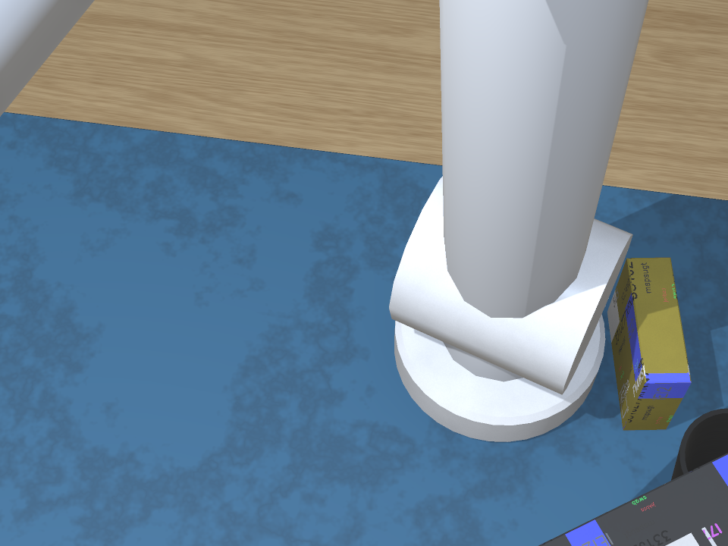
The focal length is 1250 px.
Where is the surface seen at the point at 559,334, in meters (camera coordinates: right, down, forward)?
(0.110, 0.035, 0.703)

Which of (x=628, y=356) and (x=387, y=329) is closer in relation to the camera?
(x=628, y=356)

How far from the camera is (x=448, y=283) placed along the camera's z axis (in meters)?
0.717

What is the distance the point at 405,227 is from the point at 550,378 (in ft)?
0.685

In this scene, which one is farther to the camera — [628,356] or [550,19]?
[628,356]

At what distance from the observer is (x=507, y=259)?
24.90 inches

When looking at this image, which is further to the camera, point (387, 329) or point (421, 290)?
point (387, 329)

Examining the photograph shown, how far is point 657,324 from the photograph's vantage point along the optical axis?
769 mm

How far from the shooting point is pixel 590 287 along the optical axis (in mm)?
697

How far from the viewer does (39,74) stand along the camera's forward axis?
2075mm

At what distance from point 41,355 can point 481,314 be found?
313 mm

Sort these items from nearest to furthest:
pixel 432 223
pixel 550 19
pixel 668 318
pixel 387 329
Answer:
pixel 550 19
pixel 432 223
pixel 668 318
pixel 387 329

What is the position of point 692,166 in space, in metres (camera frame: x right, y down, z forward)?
(0.524, -0.170, 1.985)

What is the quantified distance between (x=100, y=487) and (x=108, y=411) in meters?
0.053

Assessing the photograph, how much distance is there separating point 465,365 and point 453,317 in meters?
0.076

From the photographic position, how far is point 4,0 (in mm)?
182

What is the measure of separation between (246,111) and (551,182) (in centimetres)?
152.9

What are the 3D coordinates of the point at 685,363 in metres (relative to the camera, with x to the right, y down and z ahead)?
(0.195, 0.055, 0.756)

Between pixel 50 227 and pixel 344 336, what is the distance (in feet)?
0.749

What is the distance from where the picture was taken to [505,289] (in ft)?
2.200

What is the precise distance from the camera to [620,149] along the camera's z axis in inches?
78.81

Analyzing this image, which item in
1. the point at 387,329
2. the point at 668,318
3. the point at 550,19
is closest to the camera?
the point at 550,19

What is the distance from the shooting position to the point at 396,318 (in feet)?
2.502
